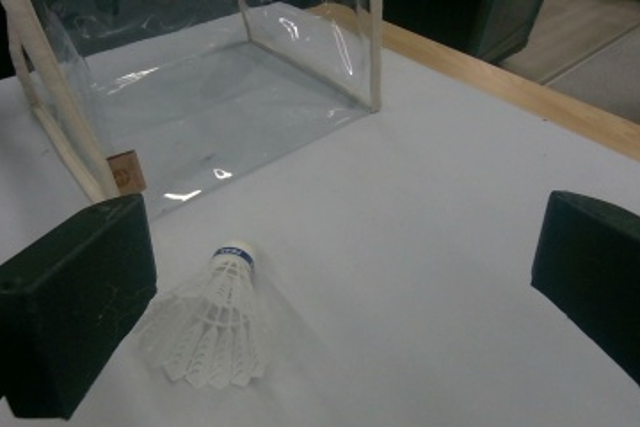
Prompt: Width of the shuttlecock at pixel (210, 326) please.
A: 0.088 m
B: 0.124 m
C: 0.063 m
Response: C

